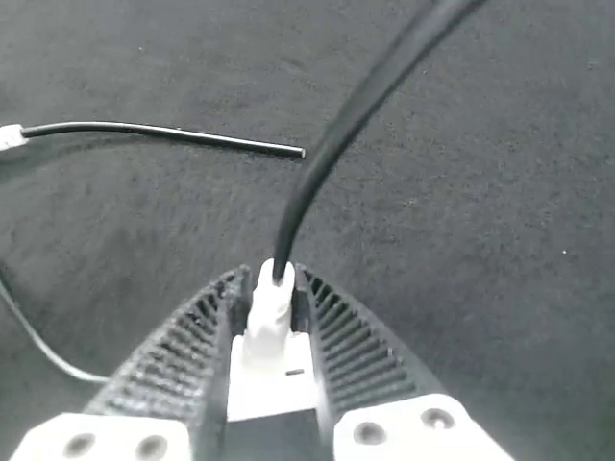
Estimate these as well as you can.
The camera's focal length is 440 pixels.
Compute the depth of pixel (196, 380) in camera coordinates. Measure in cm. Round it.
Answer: 9 centimetres
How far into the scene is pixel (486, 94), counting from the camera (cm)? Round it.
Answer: 19 centimetres
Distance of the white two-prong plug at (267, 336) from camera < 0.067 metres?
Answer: no
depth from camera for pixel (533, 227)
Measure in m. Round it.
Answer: 0.17 metres
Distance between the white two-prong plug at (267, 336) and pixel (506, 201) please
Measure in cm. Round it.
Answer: 11 centimetres
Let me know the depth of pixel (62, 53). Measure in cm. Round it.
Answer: 23 centimetres
